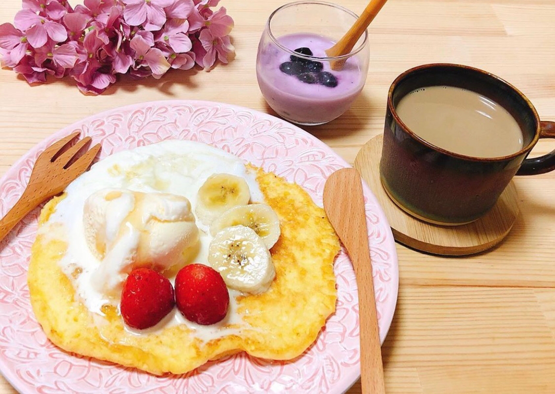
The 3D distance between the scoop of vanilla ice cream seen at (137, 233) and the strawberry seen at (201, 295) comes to 5 centimeters.
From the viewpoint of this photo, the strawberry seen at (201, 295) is 38 centimeters away.
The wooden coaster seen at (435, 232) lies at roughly 45 centimeters from the camera.
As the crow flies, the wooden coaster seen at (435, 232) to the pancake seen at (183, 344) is 17 centimeters.
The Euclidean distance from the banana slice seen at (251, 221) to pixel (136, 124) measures 11 centimeters.
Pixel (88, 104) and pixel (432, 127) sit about 25 centimeters from each other.
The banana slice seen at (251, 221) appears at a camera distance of 42 centimeters.
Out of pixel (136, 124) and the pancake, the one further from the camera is pixel (136, 124).
